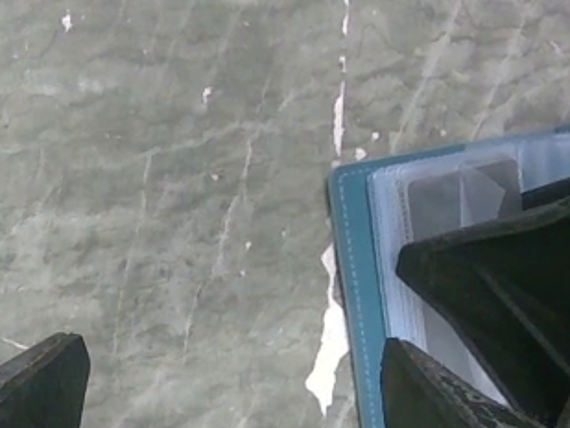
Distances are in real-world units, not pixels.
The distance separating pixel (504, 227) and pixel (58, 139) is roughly 131 mm.
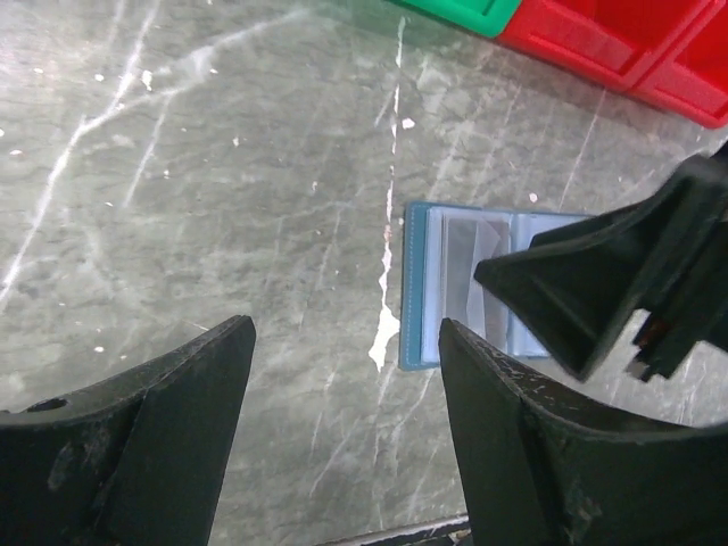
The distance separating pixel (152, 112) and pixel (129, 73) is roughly 20 mm.
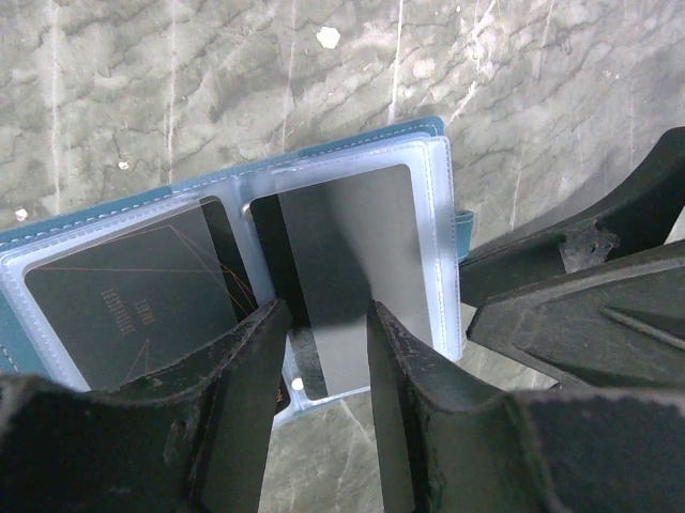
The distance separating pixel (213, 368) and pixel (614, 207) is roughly 162 mm.
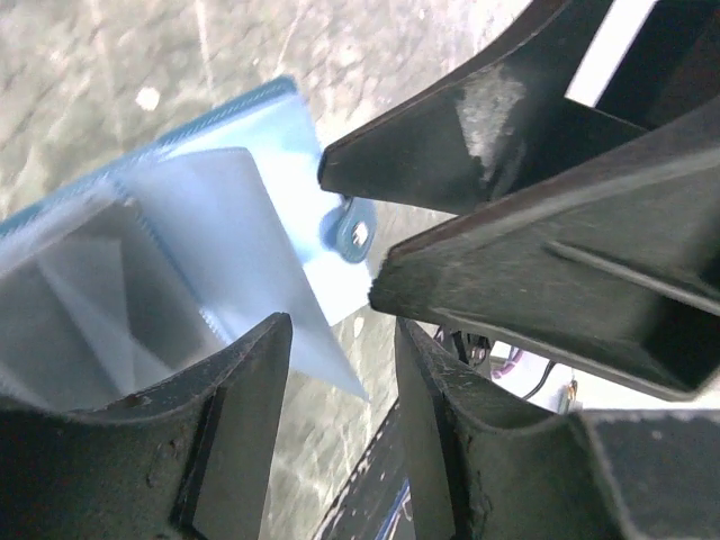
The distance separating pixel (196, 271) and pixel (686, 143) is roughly 139 mm.
